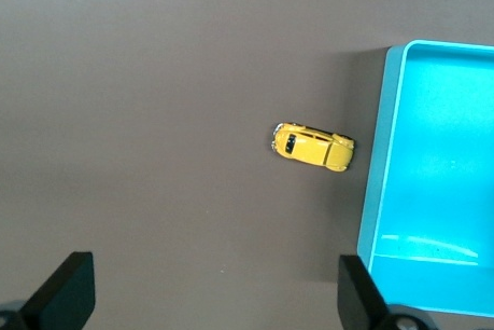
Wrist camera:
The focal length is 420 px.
**how much to nudge the hand left or right for the yellow beetle car
I need it in meters. Reply in plain English.**
0.08 meters right to line up with the yellow beetle car.

**how much further forward from the fingertips to the yellow beetle car
I need it in meters. Reply in plain English.**
Around 0.38 meters forward.

